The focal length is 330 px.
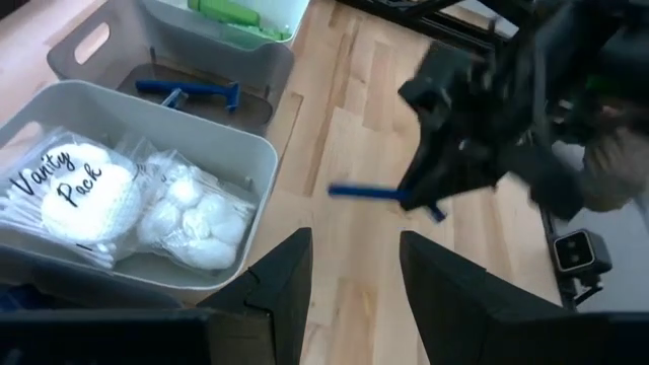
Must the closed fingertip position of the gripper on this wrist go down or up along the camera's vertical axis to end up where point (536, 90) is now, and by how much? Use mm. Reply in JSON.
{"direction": "up", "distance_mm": 83}

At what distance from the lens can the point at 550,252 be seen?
42.2 cm

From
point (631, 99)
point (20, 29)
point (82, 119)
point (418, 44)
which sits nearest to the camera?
point (631, 99)

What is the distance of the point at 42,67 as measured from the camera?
0.36 metres

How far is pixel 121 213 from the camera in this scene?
233mm

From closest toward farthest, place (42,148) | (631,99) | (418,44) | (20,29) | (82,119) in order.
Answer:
(631,99)
(42,148)
(82,119)
(20,29)
(418,44)

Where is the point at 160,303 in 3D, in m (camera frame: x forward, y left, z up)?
(0.213, 0.109, -0.077)

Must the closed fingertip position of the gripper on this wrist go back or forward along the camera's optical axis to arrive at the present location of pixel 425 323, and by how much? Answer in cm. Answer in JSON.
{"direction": "back", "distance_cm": 2.4}

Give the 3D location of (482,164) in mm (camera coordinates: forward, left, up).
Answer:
(250, -118, 16)

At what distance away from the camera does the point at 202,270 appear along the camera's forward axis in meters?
0.27

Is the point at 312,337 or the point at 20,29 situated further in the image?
the point at 20,29

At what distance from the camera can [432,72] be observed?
0.802 ft

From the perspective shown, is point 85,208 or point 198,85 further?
point 198,85

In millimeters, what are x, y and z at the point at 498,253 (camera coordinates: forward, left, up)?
(398, -209, -83)

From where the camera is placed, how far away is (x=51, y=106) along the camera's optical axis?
26.4cm

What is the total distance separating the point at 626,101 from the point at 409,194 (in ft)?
0.52

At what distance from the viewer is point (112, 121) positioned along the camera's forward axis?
0.30 meters

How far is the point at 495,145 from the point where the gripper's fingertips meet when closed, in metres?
0.17

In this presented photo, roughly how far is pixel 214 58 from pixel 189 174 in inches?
7.21

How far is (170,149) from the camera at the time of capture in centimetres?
30.0

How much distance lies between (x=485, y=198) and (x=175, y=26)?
441mm

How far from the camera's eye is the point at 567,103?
236 mm

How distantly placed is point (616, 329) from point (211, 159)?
32.1 centimetres

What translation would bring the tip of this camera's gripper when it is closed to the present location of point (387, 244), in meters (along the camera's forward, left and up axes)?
(0.253, -0.057, -0.046)

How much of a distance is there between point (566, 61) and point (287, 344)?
26.1cm

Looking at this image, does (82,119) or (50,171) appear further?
(82,119)

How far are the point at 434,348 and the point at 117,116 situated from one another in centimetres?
32.0
